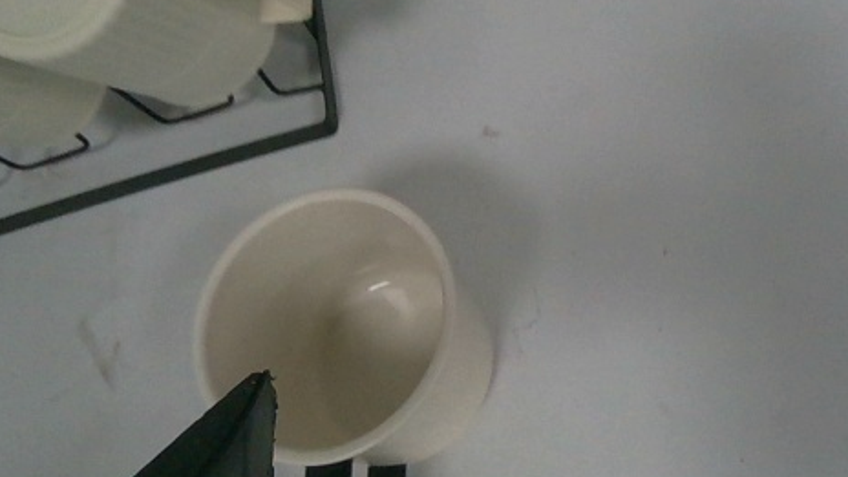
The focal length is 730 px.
Q1. Answer false or true: in the wrist camera view, the gripper is to the right of the cup. Return JSON.
A1. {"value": "true"}

Q2. Quick one, camera's view: which side of the cup is closer to the gripper, right or left? Return JSON.
A2. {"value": "right"}

